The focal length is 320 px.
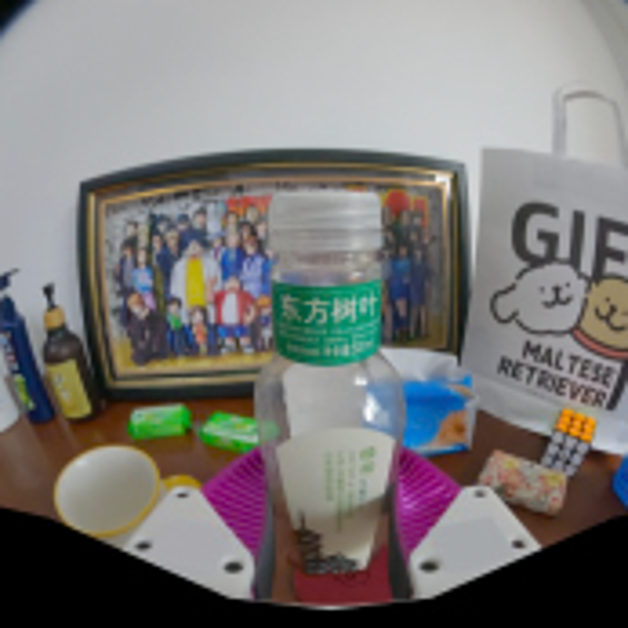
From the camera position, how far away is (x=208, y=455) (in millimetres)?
330

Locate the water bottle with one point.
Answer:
[328,408]

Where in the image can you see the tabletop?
(23, 477)

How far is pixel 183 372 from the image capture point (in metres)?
0.437

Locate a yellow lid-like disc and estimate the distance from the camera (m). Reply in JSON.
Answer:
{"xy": [103, 488], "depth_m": 0.189}

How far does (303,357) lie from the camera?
0.098 metres

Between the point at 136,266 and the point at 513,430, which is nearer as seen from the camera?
the point at 513,430

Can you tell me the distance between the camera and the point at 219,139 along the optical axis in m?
0.423

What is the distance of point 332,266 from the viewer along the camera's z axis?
0.295 ft

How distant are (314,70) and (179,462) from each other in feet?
1.942

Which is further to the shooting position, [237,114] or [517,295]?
[237,114]

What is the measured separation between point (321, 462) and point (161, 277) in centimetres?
39.6

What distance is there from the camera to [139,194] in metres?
0.388

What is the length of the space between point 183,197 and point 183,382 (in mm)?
265

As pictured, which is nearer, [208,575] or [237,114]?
[208,575]

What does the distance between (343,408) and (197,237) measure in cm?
38.7

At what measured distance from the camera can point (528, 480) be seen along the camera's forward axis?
0.232 meters

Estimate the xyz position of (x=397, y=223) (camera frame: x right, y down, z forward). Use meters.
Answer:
(0.123, -0.136, 0.448)

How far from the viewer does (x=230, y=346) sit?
438 mm

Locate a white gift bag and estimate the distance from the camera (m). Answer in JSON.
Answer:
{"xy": [586, 281], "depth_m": 0.250}

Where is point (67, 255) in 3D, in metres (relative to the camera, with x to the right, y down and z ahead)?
(-0.443, -0.106, 0.425)
